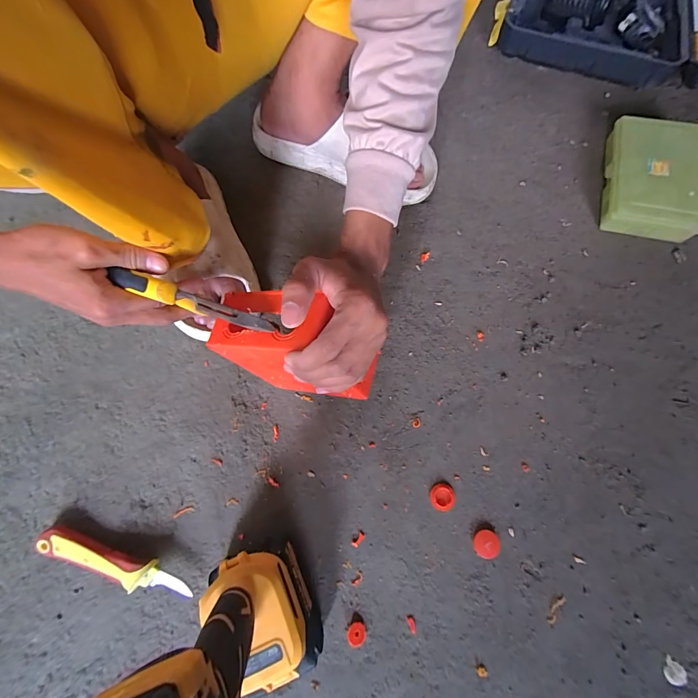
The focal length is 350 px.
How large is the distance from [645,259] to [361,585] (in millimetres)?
552

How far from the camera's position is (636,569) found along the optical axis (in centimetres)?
35.9

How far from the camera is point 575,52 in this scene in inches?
20.40

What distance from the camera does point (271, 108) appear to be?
17.48 inches

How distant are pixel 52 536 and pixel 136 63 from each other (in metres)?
0.442

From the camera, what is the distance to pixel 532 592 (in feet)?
1.168

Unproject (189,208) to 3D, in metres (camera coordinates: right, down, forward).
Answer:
(-0.144, -0.127, 0.312)

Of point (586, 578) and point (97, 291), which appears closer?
point (97, 291)

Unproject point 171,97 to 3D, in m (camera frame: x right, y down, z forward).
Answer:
(-0.165, -0.234, 0.321)

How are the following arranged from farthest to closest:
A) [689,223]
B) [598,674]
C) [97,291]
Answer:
[689,223]
[598,674]
[97,291]

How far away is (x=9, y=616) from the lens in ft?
1.161

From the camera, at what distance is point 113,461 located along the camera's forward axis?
0.389 meters

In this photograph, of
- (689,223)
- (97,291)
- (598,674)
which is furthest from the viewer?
(689,223)

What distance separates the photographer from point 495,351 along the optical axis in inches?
17.17

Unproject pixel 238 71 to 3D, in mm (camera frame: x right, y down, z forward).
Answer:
(-122, -305, 380)

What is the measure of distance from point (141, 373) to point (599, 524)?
54.9 centimetres

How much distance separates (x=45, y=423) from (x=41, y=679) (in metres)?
0.251

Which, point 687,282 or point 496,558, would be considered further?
point 687,282

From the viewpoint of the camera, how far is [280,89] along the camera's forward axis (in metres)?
0.418

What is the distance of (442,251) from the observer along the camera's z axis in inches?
18.73

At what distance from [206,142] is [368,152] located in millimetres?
320

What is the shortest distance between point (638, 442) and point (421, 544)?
275mm

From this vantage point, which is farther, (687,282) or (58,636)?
(687,282)
